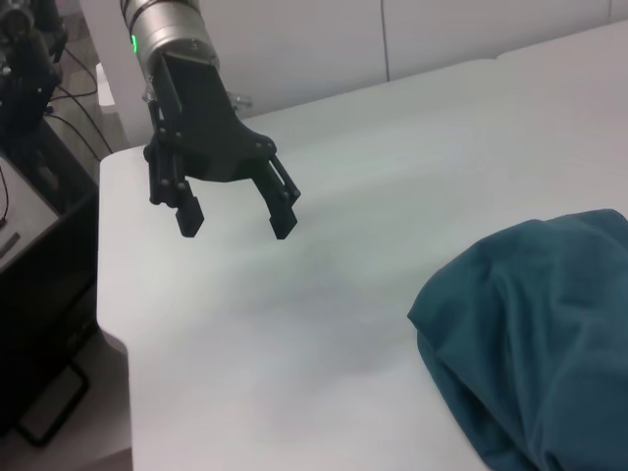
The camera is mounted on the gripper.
(1) What depth does the camera see the spot at (356, 166) at in m? Just the number.
Solution: 0.680
(2) Give me the range from the camera to the spot at (257, 356). In m, please. Just the number.
Solution: 0.445
(3) If I'm looking through this camera, how far away is the spot at (3, 23) in m? Just the number.
Solution: 1.362
(4) Find the depth of the spot at (380, 265). In m, please. Just the number.
Solution: 0.515
